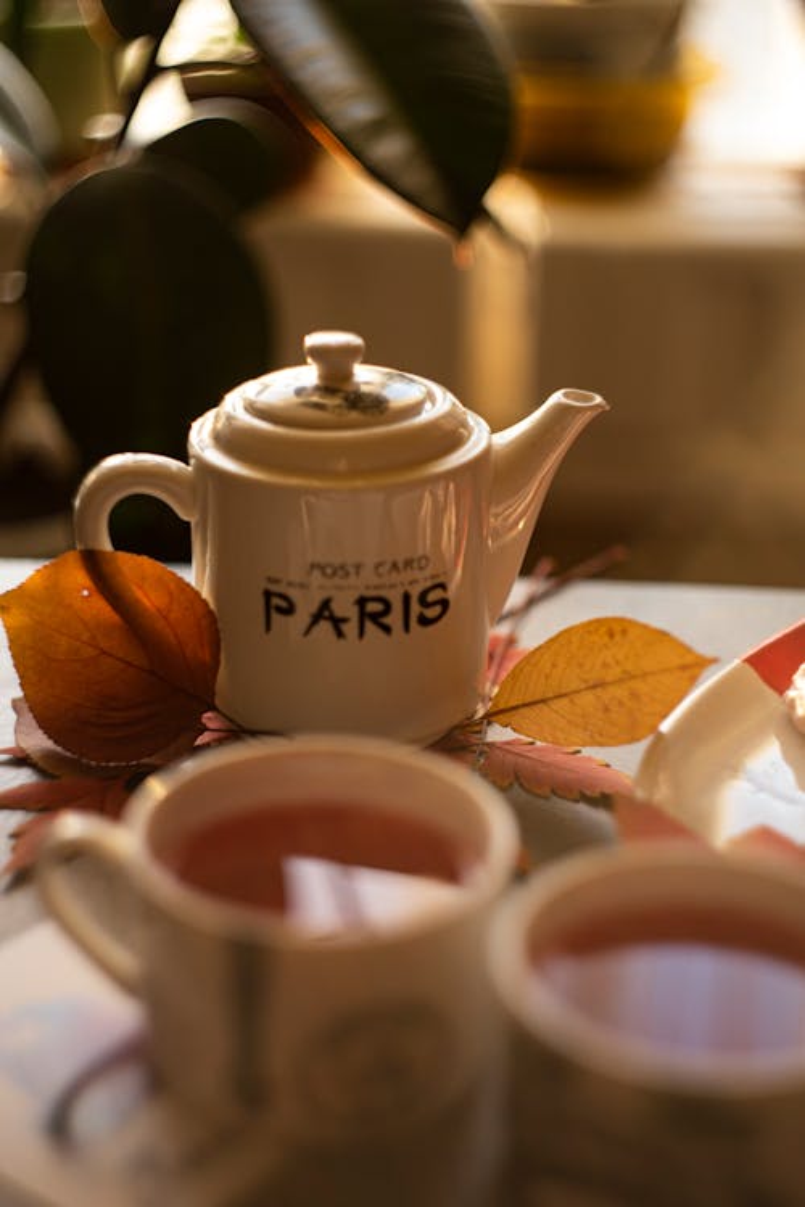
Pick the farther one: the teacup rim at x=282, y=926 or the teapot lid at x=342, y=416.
The teapot lid
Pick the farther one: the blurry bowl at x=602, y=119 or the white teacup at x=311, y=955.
The blurry bowl
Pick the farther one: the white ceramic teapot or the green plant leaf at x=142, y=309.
The green plant leaf
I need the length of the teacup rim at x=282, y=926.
3.6 in
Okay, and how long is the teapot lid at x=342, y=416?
3.3 in
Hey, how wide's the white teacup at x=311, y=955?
4.5 in
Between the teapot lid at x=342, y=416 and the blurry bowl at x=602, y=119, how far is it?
43.2 in
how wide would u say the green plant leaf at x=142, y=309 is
4.7 in
